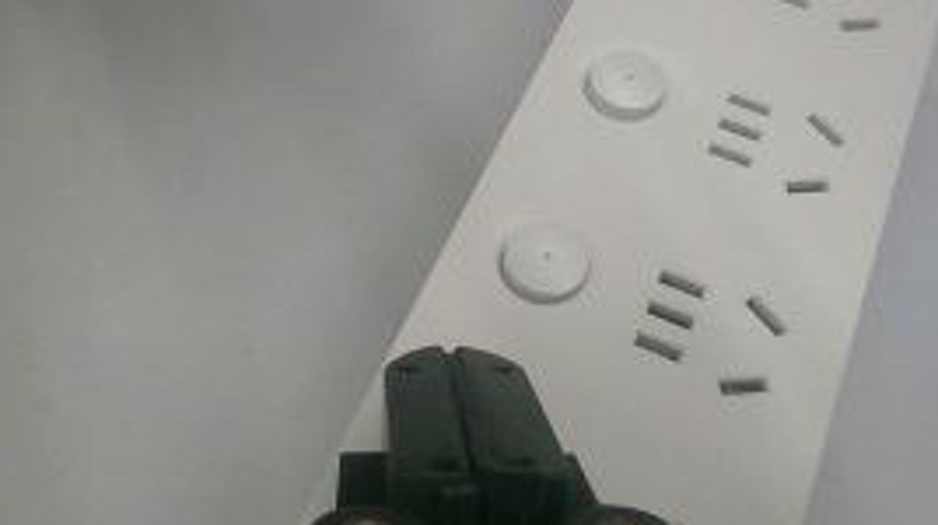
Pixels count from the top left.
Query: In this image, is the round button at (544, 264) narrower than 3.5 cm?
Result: Yes
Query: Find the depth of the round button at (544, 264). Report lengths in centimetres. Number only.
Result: 12.8
